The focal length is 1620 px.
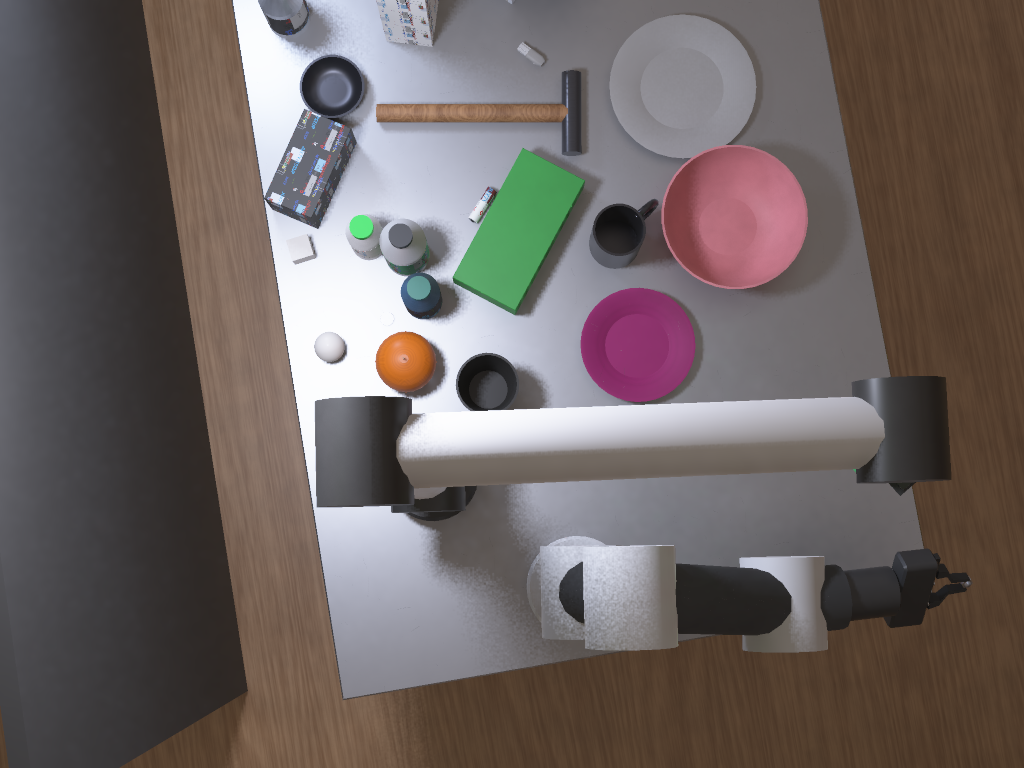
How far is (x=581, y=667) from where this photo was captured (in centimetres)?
275.0

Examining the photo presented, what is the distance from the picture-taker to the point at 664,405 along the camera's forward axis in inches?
60.55

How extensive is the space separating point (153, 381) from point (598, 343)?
27.30 inches

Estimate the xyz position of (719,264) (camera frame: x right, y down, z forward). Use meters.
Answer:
(0.275, -0.159, 2.154)

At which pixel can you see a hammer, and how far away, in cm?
(504,113), 215.7 cm

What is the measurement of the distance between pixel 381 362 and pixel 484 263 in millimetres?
187

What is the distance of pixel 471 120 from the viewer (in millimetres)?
2163

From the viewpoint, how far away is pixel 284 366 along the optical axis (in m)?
2.796

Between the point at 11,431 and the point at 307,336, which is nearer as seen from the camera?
the point at 11,431

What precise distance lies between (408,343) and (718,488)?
450 mm

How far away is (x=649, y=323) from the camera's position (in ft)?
7.061

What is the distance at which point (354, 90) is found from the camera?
2.178 meters

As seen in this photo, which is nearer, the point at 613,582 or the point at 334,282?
the point at 613,582

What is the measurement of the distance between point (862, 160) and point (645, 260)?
2.711 ft

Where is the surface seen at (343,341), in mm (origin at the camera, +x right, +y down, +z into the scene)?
(-222, -56, 2134)

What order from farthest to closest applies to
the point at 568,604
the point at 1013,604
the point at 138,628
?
the point at 1013,604, the point at 138,628, the point at 568,604

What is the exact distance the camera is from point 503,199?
2.123 m

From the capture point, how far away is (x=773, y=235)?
7.062ft

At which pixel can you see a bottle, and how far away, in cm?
[404, 247], 203.0 cm
